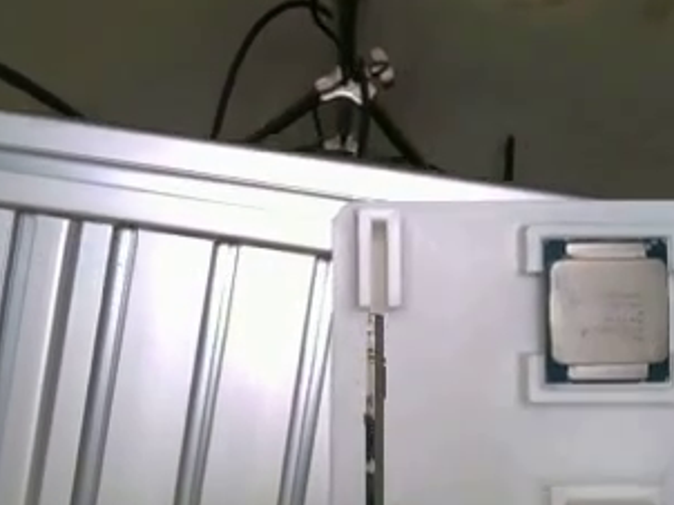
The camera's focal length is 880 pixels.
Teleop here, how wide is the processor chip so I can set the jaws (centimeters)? That'd be about 4.3 cm.
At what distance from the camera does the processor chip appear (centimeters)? Close to 31.4 cm.
